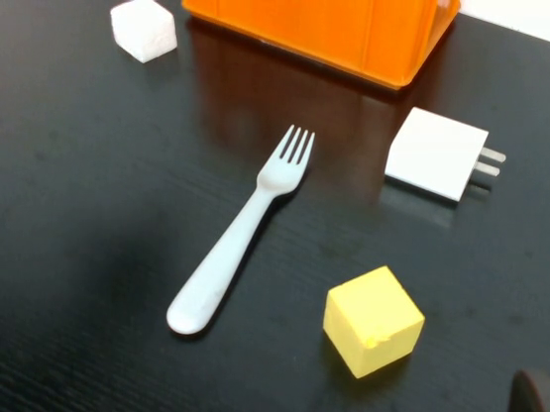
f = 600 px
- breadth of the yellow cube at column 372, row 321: 48 mm
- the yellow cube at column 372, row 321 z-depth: 286 mm
